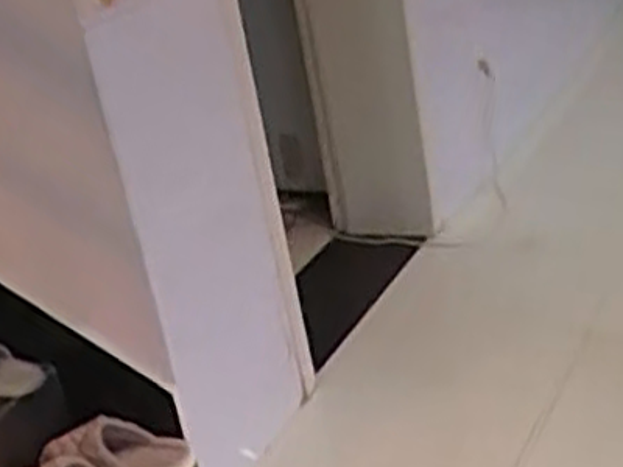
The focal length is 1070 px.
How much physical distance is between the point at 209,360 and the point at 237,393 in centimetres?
9.6

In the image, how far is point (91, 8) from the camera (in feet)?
5.56

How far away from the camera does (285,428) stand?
229.6cm

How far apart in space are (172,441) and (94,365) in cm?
19.6

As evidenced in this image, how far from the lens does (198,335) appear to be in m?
2.19

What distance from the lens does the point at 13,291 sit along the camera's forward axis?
6.353 feet

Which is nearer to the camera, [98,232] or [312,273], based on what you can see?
[98,232]

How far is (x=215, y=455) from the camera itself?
2274 millimetres

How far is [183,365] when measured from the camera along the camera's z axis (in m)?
2.22

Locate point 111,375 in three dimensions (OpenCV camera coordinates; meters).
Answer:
(-0.360, 0.256, 1.928)

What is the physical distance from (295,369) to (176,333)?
0.948 ft

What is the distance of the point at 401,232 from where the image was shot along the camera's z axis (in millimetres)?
2955

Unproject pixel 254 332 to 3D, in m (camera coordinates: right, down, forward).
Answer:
(-0.118, 0.205, 2.219)

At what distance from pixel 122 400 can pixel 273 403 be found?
42.9 cm

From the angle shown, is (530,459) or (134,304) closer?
(134,304)

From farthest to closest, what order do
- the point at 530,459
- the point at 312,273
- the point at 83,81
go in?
the point at 312,273
the point at 530,459
the point at 83,81

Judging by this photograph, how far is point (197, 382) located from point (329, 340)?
0.60m

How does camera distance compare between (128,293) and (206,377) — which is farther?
(206,377)

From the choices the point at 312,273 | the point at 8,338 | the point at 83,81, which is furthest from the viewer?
the point at 312,273

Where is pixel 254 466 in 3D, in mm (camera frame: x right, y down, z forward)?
(-119, 484, 2217)

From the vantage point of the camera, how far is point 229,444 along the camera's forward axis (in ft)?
7.46

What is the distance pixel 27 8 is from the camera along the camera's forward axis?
178.0 cm

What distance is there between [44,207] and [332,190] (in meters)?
1.24
